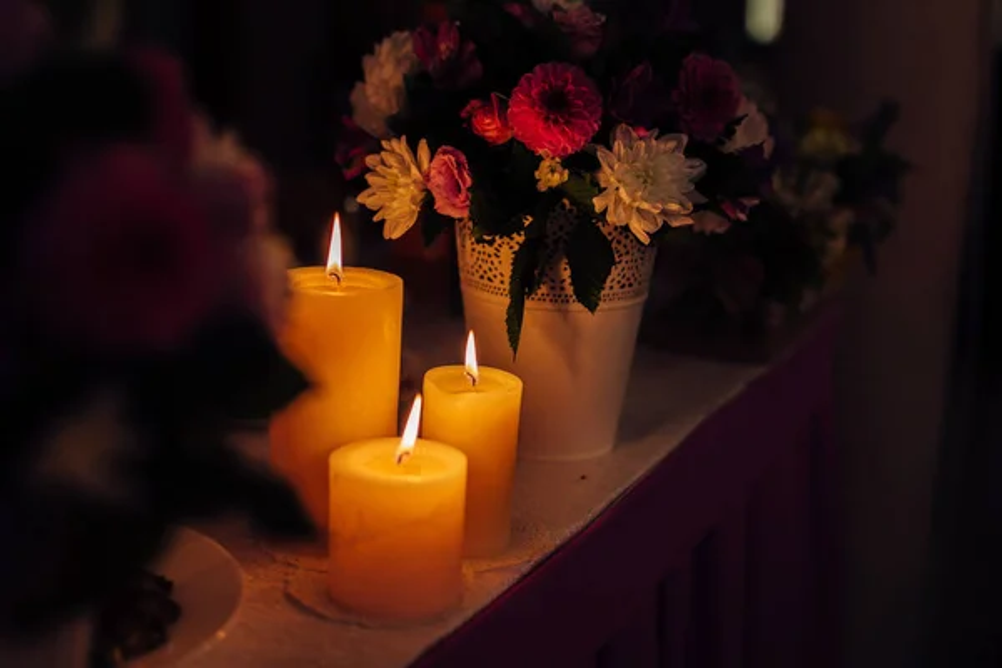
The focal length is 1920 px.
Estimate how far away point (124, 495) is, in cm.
79.4
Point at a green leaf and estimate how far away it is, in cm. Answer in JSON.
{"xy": [521, 288], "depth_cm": 118.3}
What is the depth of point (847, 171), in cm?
164.3
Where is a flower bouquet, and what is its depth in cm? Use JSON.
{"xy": [782, 242], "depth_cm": 148.9}
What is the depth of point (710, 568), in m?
1.41
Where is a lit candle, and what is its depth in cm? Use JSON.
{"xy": [338, 369], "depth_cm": 108.4}
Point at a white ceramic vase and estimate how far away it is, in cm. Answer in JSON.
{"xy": [560, 339], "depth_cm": 122.3}
